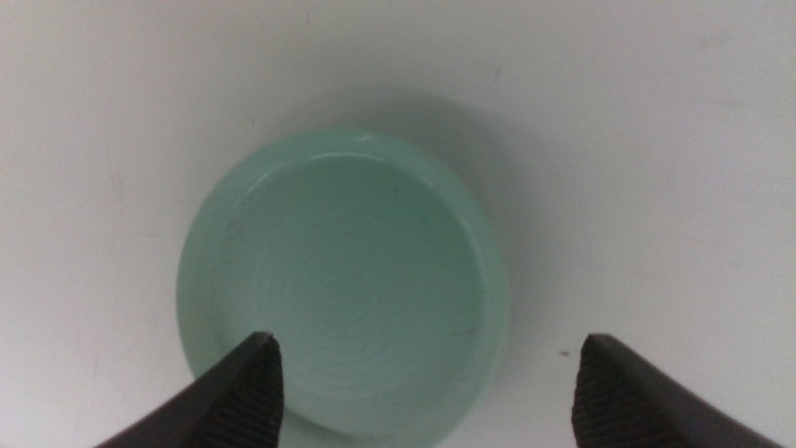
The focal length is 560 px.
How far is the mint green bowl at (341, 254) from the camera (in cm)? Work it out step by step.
True span ~ 18.8 cm
Edges: (178, 288), (506, 288)
Span in the image = 506 - 178 = 328 px
Distance = focal length * true span / span in the image = 560 * 18.8 / 328 = 32.1 cm
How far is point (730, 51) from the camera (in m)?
0.27
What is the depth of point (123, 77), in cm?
34.2
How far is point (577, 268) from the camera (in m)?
0.28
